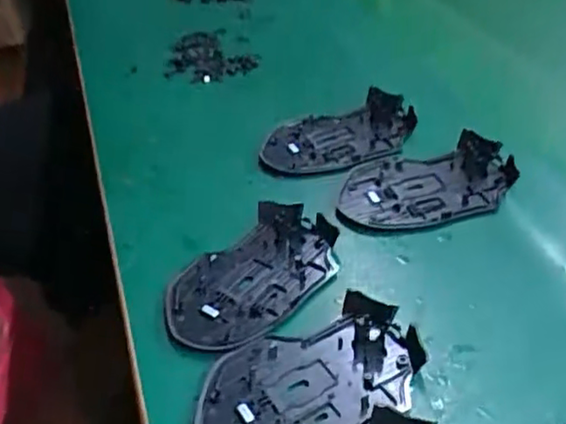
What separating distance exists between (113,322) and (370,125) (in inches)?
31.00

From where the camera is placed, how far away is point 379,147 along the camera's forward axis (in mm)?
467

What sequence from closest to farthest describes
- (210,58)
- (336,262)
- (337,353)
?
(337,353) < (336,262) < (210,58)

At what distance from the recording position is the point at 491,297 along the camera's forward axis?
0.35m

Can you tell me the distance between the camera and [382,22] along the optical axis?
1048 mm

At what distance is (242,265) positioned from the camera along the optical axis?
0.39 m

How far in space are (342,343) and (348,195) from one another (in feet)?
0.41

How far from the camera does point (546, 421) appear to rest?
28.8 cm

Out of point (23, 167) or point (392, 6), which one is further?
point (23, 167)

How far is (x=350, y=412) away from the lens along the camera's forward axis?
29.5 centimetres

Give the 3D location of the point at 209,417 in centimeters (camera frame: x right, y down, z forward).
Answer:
(-3.6, 10.1, 30.1)

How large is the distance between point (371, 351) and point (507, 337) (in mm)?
72

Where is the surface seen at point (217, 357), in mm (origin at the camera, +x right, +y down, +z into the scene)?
(-34, 77, 328)

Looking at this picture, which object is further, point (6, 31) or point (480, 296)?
point (6, 31)

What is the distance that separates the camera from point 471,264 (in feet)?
1.21

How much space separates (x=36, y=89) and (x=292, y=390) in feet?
3.40

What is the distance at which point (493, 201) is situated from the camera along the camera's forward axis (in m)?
0.41

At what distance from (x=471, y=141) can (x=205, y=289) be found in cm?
20.3

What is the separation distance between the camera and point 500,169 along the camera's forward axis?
1.407 feet

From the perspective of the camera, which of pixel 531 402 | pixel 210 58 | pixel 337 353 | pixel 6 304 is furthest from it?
pixel 6 304

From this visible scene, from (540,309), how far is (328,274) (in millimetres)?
116

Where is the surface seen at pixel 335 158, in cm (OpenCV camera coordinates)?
(3.8, -3.8, 46.4)

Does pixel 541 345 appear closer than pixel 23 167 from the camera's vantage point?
Yes
